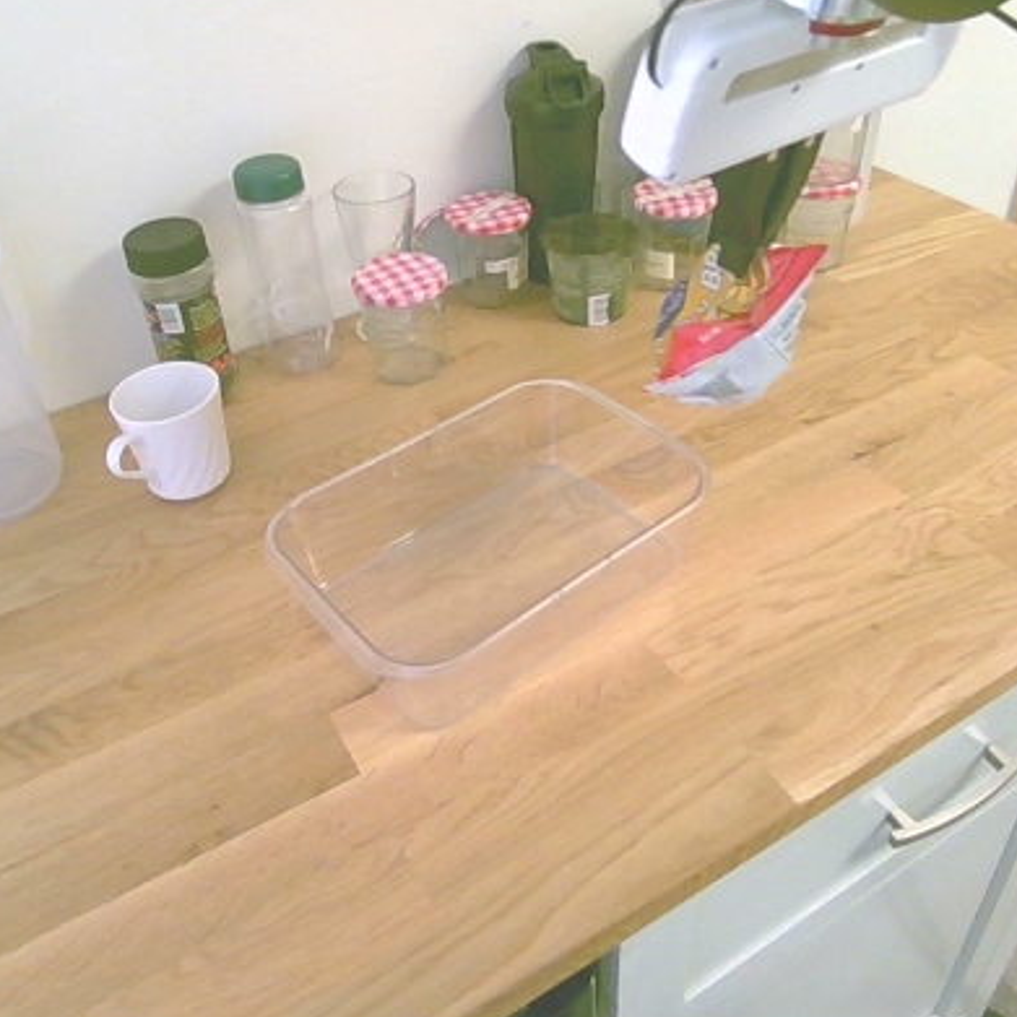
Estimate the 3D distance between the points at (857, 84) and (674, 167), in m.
0.120
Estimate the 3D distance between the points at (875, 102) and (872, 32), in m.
0.069
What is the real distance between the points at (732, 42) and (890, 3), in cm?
11.9
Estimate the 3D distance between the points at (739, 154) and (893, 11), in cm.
16.6
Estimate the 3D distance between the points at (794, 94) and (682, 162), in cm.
7.0
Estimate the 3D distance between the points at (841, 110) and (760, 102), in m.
0.068
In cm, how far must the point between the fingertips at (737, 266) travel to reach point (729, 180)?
6.7
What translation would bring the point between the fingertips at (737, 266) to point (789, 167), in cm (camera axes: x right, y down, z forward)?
1.3, -4.4, -6.0
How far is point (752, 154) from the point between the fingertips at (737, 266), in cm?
9.6
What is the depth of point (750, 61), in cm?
47.5
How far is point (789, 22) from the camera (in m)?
0.474
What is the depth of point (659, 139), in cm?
48.6
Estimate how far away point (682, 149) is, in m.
0.490
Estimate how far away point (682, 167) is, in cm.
49.9
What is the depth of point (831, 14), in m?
0.463
